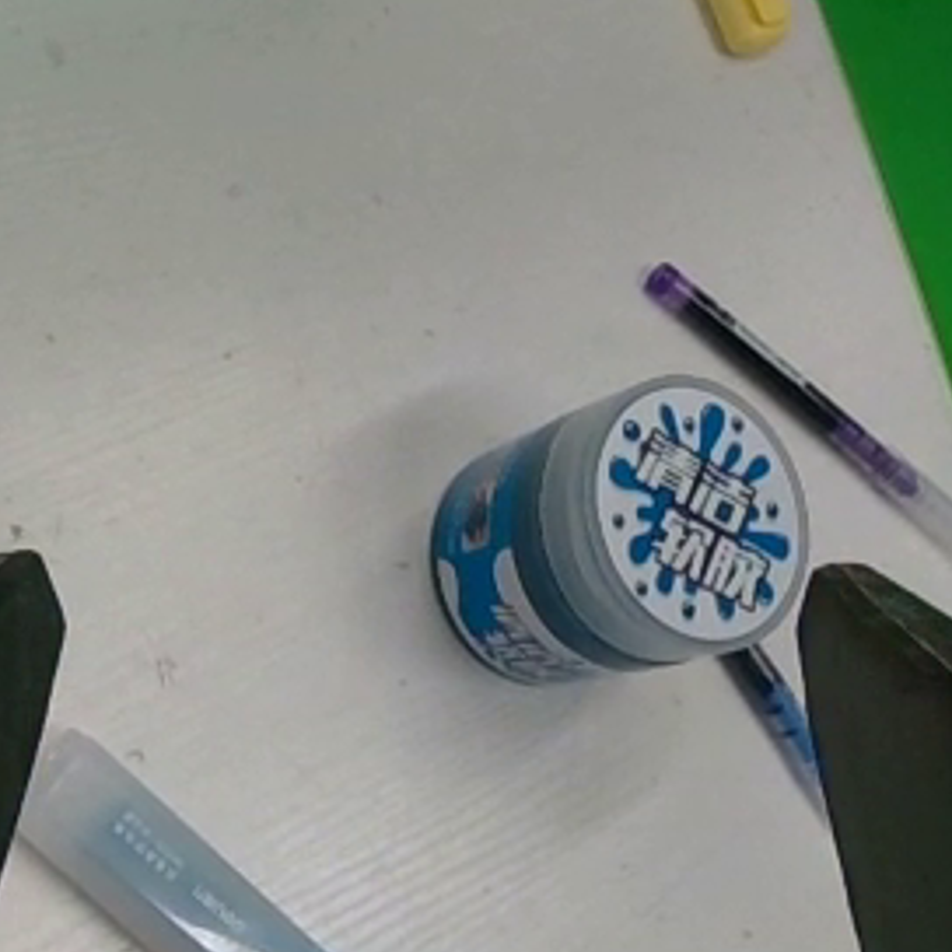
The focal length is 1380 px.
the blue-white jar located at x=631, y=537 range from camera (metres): 0.297
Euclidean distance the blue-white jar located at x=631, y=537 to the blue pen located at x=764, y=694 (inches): 4.5
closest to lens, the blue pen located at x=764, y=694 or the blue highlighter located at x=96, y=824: blue highlighter
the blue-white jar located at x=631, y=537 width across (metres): 0.059
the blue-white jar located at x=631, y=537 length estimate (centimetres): 9.1
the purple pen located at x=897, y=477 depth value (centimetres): 43.8
